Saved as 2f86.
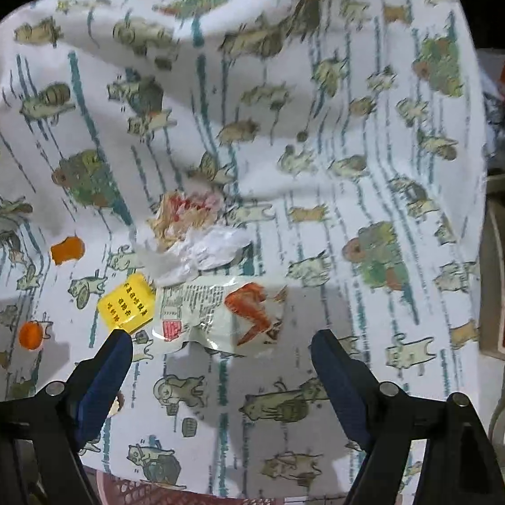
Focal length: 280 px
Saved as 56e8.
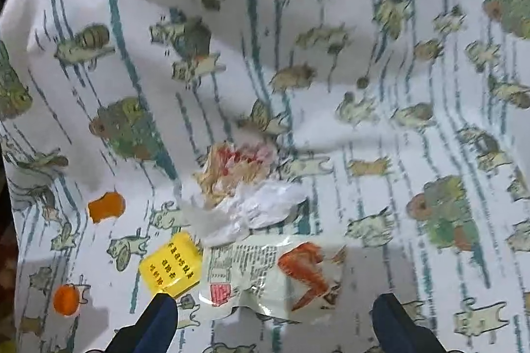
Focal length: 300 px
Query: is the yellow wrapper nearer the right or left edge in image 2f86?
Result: left
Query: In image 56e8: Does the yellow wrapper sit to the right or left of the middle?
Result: left
